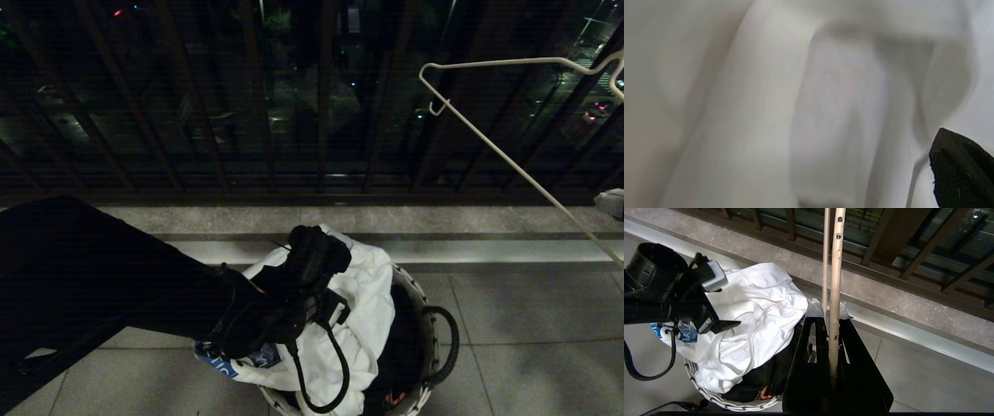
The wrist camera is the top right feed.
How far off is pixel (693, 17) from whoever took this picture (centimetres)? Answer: 17.2
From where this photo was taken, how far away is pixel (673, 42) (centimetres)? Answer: 17.0
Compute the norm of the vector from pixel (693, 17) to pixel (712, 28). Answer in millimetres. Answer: 8
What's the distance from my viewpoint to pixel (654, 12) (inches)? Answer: 6.6
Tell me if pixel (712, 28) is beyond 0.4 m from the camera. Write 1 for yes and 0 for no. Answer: 0
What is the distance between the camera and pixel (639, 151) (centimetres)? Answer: 16.4
